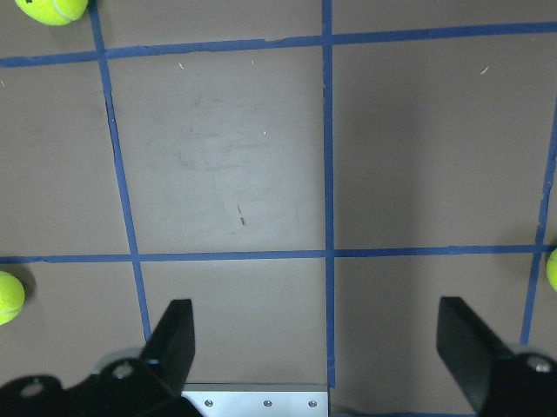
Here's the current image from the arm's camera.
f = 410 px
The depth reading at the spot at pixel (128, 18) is four hundred eighteen millimetres.
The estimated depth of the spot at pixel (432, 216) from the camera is four hundred sixty-five millimetres.
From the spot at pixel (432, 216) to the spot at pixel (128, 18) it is three hundred ninety-two millimetres.
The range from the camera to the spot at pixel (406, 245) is four hundred seventy-seven millimetres.
